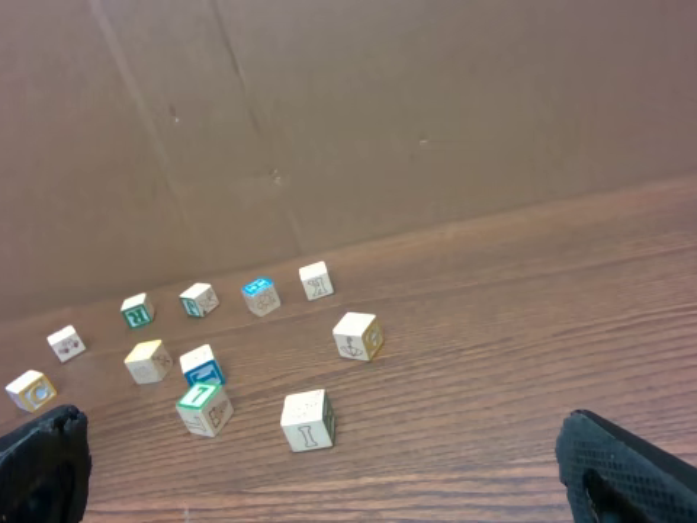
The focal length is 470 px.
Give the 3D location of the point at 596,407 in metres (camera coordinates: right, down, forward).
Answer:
(0.159, 0.094, 0.306)

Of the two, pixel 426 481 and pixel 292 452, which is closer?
pixel 426 481

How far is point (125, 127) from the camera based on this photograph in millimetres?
604

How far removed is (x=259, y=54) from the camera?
548 millimetres

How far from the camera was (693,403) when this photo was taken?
11.38 inches

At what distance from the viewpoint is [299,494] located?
0.306 metres

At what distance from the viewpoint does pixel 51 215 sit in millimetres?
682

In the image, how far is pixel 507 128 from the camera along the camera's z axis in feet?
1.854

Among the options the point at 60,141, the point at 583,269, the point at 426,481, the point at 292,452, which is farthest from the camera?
the point at 60,141

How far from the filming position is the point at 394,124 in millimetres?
572

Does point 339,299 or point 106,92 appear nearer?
point 339,299

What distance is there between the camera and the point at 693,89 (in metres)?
0.530

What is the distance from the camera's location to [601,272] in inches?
17.09

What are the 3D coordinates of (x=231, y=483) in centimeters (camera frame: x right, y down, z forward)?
(-8.3, 15.7, 33.0)

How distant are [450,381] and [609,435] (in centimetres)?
28.8

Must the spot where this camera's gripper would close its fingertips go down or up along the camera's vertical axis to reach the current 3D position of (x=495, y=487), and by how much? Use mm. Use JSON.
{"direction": "down", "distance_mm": 97}

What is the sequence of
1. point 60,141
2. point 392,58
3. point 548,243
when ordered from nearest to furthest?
1. point 548,243
2. point 392,58
3. point 60,141

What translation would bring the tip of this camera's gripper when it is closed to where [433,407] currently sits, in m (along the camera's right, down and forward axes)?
(0.064, 0.071, 0.249)

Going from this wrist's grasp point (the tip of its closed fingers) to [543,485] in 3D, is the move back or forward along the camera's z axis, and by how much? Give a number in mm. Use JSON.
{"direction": "forward", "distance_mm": 173}

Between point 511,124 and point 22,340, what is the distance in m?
0.729

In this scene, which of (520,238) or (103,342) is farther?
(103,342)

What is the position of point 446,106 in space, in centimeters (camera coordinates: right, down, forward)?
(11.5, -18.3, 55.9)

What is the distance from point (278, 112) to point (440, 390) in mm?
390

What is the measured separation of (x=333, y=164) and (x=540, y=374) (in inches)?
14.39

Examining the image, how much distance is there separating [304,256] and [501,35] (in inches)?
14.22

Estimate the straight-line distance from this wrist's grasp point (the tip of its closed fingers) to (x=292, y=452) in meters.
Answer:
0.269

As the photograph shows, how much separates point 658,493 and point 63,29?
70.0cm
